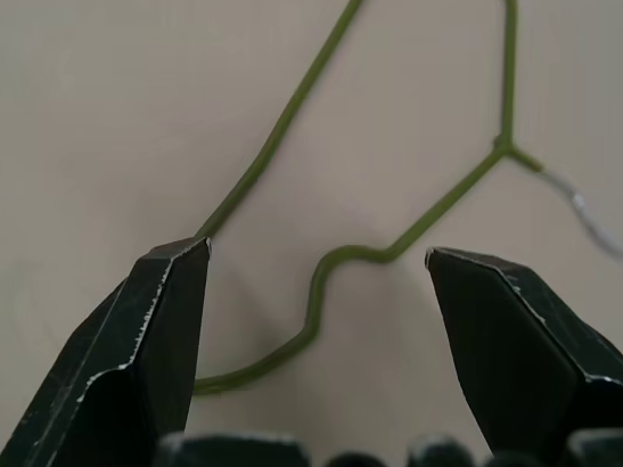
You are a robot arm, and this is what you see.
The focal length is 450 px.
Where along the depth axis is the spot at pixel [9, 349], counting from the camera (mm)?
I'd estimate 114 millimetres.
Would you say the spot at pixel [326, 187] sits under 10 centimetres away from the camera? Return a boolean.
false
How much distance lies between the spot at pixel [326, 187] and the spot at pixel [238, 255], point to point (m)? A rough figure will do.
Around 0.04 metres, point to point.
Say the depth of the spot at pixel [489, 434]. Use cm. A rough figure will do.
It's roughly 8 centimetres from the lens.
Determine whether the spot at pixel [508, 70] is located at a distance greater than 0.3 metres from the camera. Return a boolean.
false
